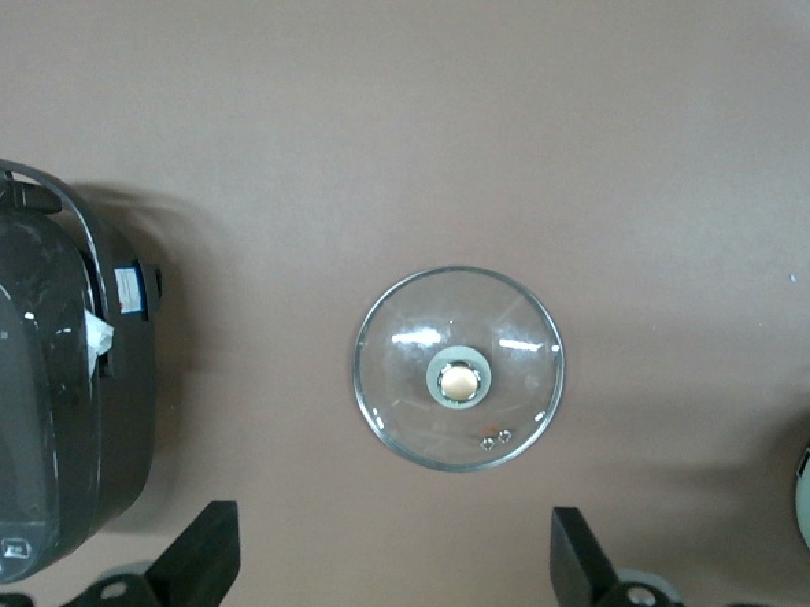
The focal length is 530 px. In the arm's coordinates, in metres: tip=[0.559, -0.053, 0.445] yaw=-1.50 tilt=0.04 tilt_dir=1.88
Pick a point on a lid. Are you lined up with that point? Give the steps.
Lid: at (459, 356)
Going straight down, the gripper lands at: (435, 351)
Offset right in the image ≈ 0.027 m
Offset up in the image ≈ -0.002 m
Image right, in the arm's axes = (cos(yaw), sin(yaw)) = (cos(-1.50), sin(-1.50)) = (0.071, -0.997)
Image up, in the arm's axes = (-sin(yaw), cos(yaw)) = (0.997, 0.071)
Move = offset right × image right + offset up × image up = 0.027 × (0.071, -0.997) + (-0.002) × (0.997, 0.071) = (0.000, -0.027) m
Target = tip + move = (0.559, -0.053) + (0.000, -0.027) = (0.559, -0.080) m
Length of the move = √(0.000² + (-0.027)²) = 0.027 m
Lined up (within 0.02 m)? 0.027 ≥ 0.02, so no
